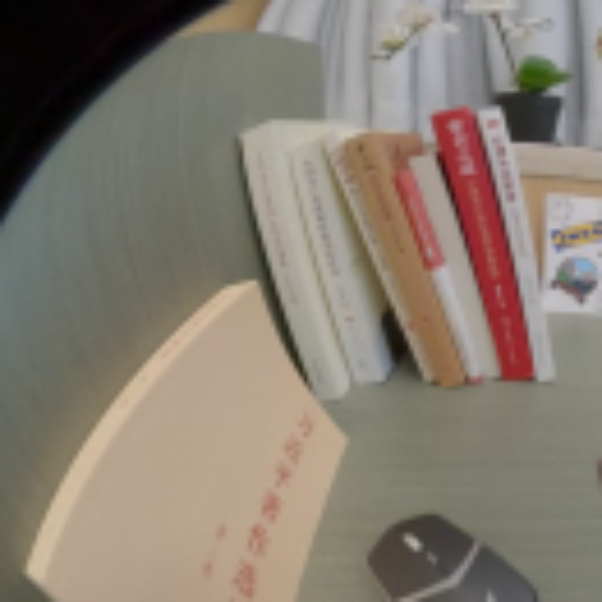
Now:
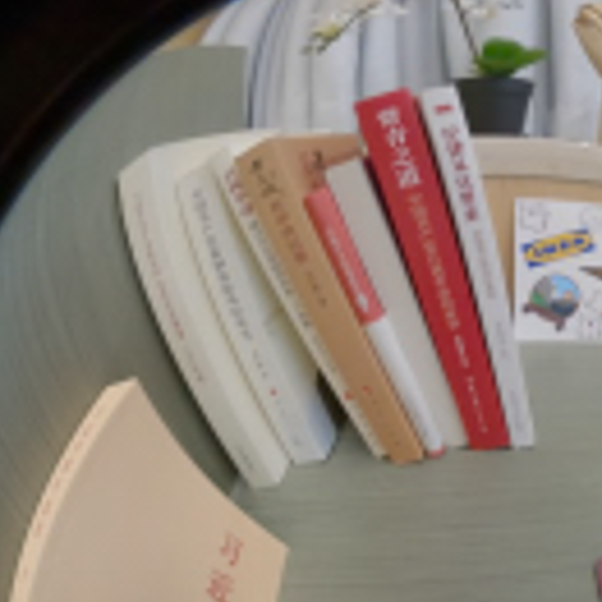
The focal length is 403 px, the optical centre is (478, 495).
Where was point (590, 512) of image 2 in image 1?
[596, 427]
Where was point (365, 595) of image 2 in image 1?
[410, 471]
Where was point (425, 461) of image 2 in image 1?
[465, 386]
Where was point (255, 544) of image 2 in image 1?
[323, 428]
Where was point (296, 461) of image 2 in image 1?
[358, 382]
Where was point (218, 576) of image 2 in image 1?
[292, 441]
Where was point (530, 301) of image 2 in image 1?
[557, 277]
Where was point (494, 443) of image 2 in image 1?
[521, 374]
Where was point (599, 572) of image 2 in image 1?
[601, 466]
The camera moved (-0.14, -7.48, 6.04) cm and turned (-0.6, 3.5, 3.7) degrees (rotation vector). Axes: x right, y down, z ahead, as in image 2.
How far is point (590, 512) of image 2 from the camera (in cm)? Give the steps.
Same point in image 1: (596, 427)
Lens distortion: small
With the camera's turn undone = (596, 427) rotated by (0.6, -3.5, -3.7) degrees = (565, 417)
Disparity in y = 417 - 512 = -95 px
Pixels from centre = 417 - 495 = -78 px
Depth = (focal length · move down - pixels from centre · move ahead) / disparity = (403 · (-7.48) - (-78) · 6.04) / (-95) = (-3014.44 - (-471.12)) / (-95) = -2543.32 / (-95) = 26.8 cm
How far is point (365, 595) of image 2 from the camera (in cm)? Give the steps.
Same point in image 1: (410, 471)
Lens distortion: too large to triangulate
Depth by eye ≈ 22.5 cm
